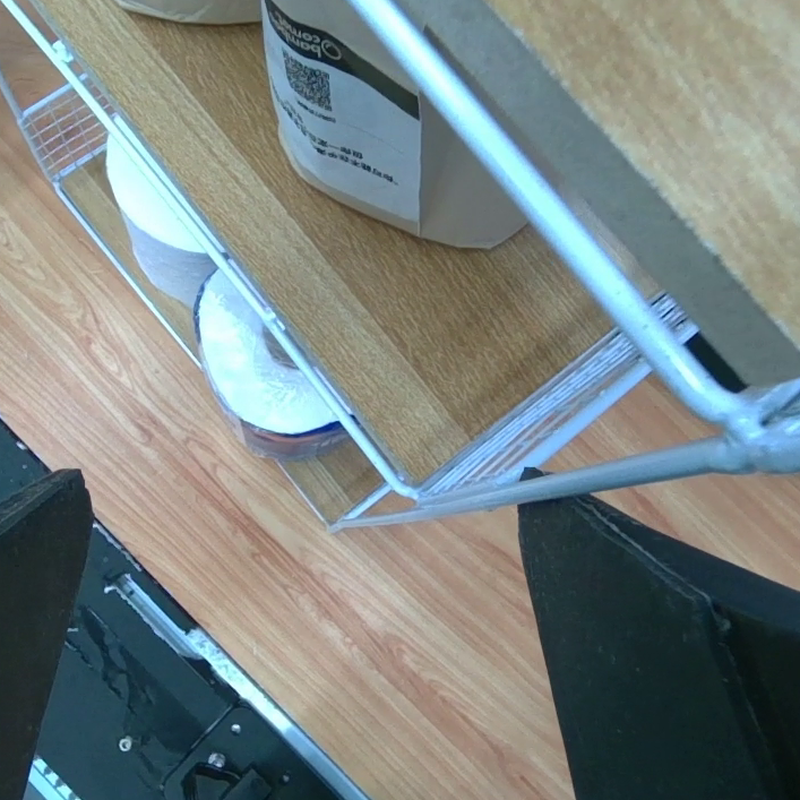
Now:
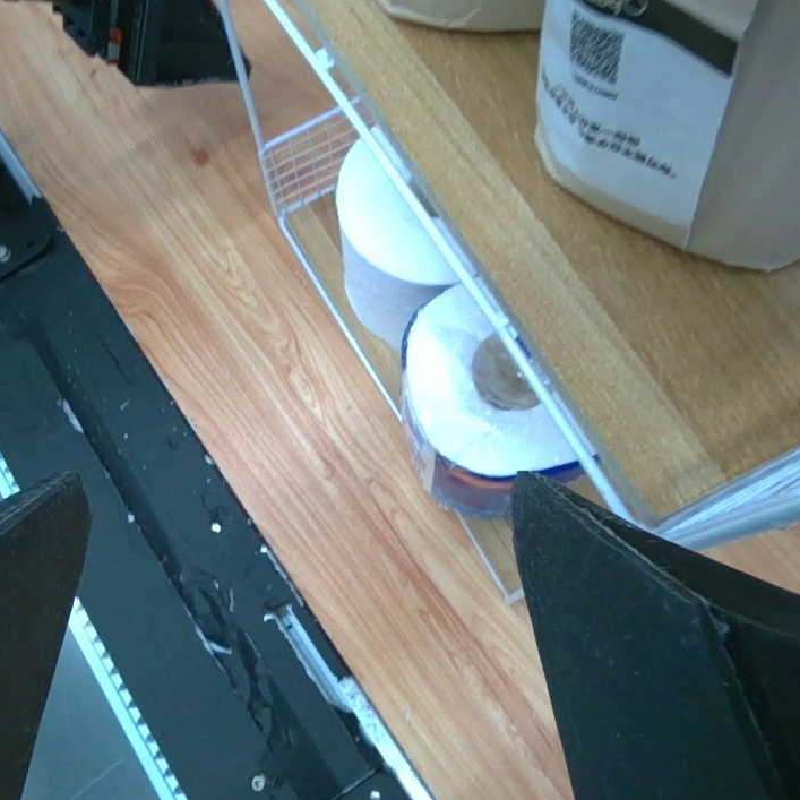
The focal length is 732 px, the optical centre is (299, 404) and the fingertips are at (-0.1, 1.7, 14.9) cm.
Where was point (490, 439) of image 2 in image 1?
[288, 400]
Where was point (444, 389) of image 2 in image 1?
[238, 358]
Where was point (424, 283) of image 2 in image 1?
[207, 254]
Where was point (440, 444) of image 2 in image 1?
[241, 410]
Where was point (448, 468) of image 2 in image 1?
[253, 430]
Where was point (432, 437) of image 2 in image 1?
[233, 404]
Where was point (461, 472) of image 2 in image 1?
[265, 433]
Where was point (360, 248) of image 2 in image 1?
[139, 223]
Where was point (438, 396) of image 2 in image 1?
[233, 365]
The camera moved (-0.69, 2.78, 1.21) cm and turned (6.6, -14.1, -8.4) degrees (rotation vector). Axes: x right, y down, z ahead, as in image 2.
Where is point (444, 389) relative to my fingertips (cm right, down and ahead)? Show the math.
Same point in image 1: (238, 358)
Lens distortion: small
With the camera's turn undone = (238, 358) rotated by (-6.6, 14.1, 8.4) degrees = (420, 447)
Disparity in y = 447 - 389 = 58 px
Pixels from centre = 447 - 404 = 43 px
Depth = (focal length * move down - pixels from centre * move ahead) / disparity = (732 * 2.78 - 43 * 1.21) / 58 = (2034.96 - 52.03) / 58 = 1982.93 / 58 = 34.2 cm
Right of the camera = (x - centre x) * depth / focal length = (444 - 299) * 34.2 / 732 = 6.8 cm
Down from the camera = (y - centre y) * depth / focal length = (389 - 404) * 34.2 / 732 = -0.7 cm
From the fingertips = (right, down, depth) - fingertips = (6.8, -0.7, 34.2) - (-0.1, 1.7, 14.9) = (6.9, -2.4, 19.3) cm
Between the fingers? no
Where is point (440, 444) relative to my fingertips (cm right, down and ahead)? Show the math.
Same point in image 1: (241, 410)
Lens distortion: small
With the camera's turn undone = (241, 410) rotated by (-6.6, 14.1, 8.4) degrees = (416, 500)
Disparity in y = 500 - 444 = 56 px
Pixels from centre = 500 - 404 = 96 px
Depth = (focal length * move down - pixels from centre * move ahead) / disparity = (732 * 2.78 - 96 * 1.21) / 56 = (2034.96 - 116.16) / 56 = 1918.8 / 56 = 34.3 cm
Right of the camera = (x - centre x) * depth / focal length = (440 - 299) * 34.3 / 732 = 6.6 cm
Down from the camera = (y - centre y) * depth / focal length = (444 - 404) * 34.3 / 732 = 1.9 cm
From the fingertips = (right, down, depth) - fingertips = (6.6, 1.9, 34.3) - (-0.1, 1.7, 14.9) = (6.7, 0.2, 19.4) cm
Between the fingers? no
